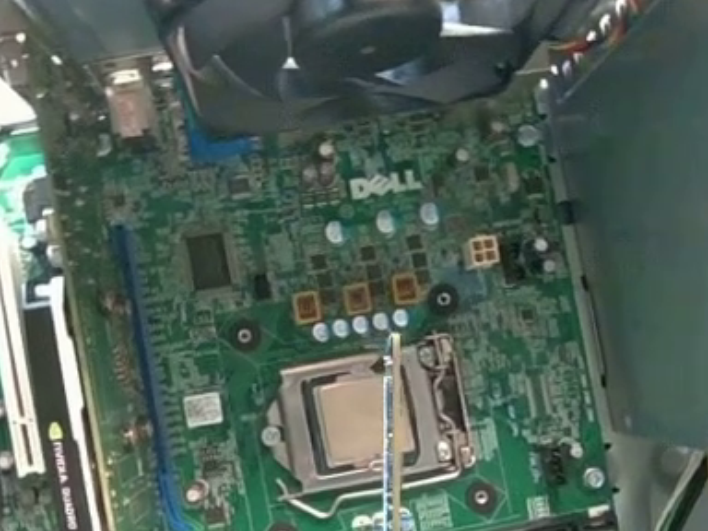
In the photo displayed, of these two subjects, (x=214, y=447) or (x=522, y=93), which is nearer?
(x=214, y=447)

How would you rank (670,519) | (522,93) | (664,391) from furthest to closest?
(522,93)
(670,519)
(664,391)

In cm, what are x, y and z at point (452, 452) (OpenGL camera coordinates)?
(3.6, -6.9, -26.4)

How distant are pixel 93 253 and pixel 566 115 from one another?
0.583 ft

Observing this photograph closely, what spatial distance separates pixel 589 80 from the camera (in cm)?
25.9

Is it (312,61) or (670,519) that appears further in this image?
(670,519)

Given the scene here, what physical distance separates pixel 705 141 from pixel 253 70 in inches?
4.74

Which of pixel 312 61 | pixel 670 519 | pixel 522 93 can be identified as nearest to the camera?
pixel 312 61

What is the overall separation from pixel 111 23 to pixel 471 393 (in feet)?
0.56

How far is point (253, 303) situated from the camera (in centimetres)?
26.9

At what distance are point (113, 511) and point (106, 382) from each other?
37 millimetres

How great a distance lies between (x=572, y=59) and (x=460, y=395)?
0.13m

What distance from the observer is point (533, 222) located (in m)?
0.28

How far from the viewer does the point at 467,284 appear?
0.28 m

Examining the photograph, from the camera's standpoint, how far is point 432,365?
26.8 centimetres

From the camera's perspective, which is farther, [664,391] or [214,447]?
[214,447]

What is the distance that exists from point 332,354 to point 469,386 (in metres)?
0.05

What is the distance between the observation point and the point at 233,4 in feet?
0.54

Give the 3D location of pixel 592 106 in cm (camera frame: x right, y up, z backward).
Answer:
(8.3, 5.5, -26.0)

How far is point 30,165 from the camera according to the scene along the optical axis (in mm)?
271

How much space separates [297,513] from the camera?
0.851 ft

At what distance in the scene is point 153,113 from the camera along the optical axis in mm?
269

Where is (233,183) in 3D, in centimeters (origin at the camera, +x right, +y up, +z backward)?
(-4.5, 3.0, -27.4)
